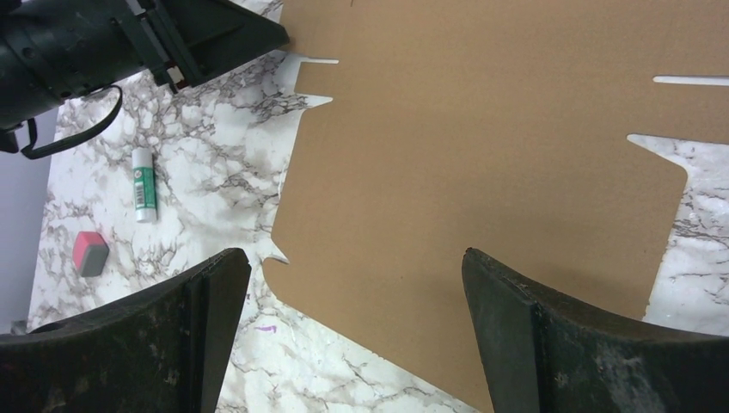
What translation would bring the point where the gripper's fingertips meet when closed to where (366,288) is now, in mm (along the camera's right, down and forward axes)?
(5, 36, 108)

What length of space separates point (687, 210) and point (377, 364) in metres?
0.191

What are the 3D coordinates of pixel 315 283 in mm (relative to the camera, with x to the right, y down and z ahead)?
(-39, 56, 282)

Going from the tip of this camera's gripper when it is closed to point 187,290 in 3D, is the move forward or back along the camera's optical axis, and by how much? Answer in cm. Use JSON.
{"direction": "back", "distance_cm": 4.8}

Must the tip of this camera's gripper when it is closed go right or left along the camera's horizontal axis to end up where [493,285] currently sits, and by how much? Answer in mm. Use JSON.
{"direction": "right", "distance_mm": 43}

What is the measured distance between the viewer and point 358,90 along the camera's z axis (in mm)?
273

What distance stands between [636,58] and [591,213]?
8.0 cm

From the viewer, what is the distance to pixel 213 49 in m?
0.259

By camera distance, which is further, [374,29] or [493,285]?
[374,29]

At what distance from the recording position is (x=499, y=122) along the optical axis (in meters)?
0.217

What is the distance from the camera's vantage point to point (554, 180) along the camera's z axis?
0.198 metres

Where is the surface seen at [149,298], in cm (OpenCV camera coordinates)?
(-5.4, 2.2, 9.1)

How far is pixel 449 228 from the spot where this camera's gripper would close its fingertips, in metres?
0.097

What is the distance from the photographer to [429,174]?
23.8cm

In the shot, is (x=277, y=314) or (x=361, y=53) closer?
(x=361, y=53)

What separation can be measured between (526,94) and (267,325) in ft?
0.836

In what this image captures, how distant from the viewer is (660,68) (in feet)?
0.580

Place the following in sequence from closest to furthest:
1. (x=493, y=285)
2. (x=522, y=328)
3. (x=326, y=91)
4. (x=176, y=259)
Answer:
1. (x=522, y=328)
2. (x=493, y=285)
3. (x=326, y=91)
4. (x=176, y=259)

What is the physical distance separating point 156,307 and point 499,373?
0.094 metres

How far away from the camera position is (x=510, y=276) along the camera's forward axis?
107 millimetres

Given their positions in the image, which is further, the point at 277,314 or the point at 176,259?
the point at 176,259

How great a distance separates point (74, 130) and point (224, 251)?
59.0 cm

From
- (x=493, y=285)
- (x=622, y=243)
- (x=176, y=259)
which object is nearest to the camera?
(x=493, y=285)

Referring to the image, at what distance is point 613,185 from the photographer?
184 millimetres

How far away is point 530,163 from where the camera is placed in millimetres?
205

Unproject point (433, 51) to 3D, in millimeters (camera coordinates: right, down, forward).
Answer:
(44, -103, 242)

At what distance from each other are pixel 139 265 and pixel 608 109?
0.467 meters
